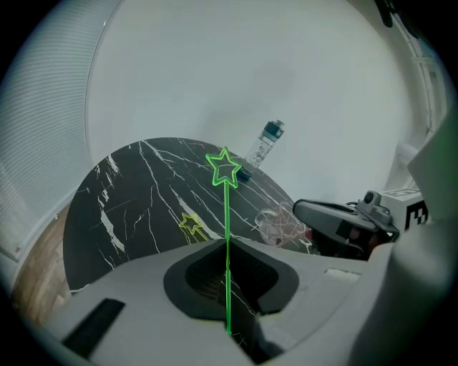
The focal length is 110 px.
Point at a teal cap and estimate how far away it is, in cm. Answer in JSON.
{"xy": [273, 129], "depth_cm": 34.3}
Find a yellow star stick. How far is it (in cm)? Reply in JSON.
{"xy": [190, 224], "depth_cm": 19.4}
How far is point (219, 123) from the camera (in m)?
0.625
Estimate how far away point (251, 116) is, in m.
0.594
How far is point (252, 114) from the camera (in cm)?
58.9
